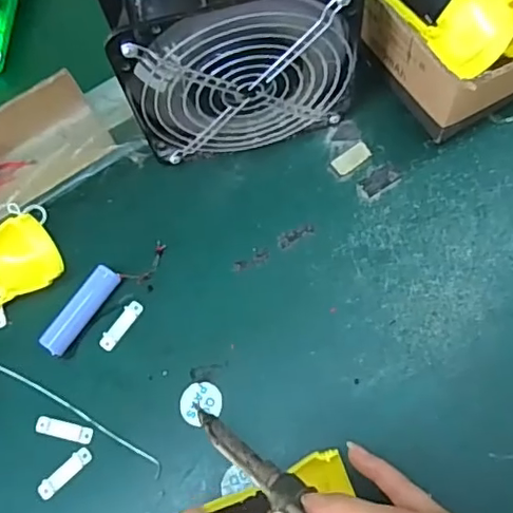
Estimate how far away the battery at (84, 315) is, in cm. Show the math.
Edge pixels: (112, 270), (48, 351)
Real size: about 7.1 cm
Size in the image = sqrt((112 - 48)^2 + (351 - 270)^2) = 103 px
Focal length: about 590 px
Depth = focal length * real size / size in the image = 590 * 7.1 / 103 = 40.7 cm
